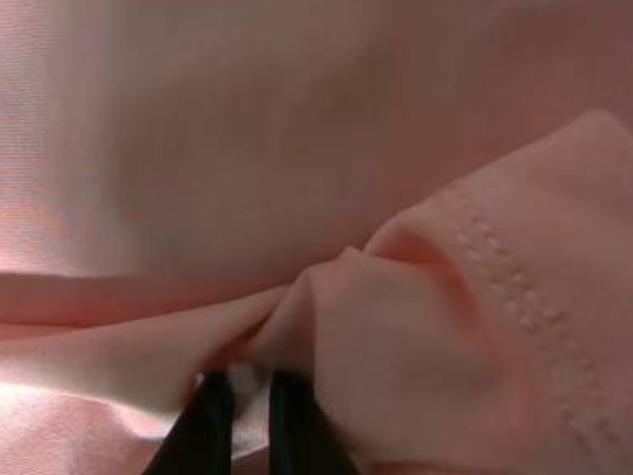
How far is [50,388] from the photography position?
0.303 ft

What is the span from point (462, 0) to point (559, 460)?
0.07 metres

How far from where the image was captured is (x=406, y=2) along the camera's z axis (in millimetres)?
73

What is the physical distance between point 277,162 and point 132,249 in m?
0.03

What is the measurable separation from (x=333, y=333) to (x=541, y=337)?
0.108 ft

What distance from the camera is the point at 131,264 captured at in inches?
3.49

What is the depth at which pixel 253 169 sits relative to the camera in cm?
8.2

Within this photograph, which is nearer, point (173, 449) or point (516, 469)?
point (173, 449)

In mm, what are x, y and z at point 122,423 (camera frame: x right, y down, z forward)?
(-37, 35, 98)

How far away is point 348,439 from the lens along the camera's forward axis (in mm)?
91

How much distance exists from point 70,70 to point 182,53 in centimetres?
1.8

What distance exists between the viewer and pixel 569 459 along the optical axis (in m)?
0.09

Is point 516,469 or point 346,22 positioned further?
point 516,469

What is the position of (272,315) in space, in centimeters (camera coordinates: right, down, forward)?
(-0.8, 1.3, 9.0)

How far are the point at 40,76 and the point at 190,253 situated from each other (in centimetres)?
3.6

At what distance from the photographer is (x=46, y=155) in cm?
8.1

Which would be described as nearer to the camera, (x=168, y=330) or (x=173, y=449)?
(x=173, y=449)

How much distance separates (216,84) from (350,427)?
0.193 ft

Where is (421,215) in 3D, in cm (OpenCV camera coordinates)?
(1.6, -0.4, 8.7)

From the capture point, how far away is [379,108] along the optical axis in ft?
0.26

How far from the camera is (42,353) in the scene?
90mm
